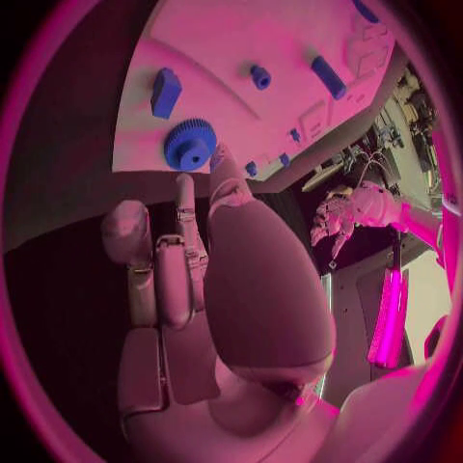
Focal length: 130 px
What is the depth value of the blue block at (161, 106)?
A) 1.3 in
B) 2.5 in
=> B) 2.5 in
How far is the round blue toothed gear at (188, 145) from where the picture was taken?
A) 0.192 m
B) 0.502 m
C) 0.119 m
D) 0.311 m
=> C) 0.119 m
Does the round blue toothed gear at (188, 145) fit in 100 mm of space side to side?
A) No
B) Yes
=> B) Yes
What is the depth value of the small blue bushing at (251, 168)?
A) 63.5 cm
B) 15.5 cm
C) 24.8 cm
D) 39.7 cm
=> C) 24.8 cm
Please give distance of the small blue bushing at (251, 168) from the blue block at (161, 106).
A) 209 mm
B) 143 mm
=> A) 209 mm
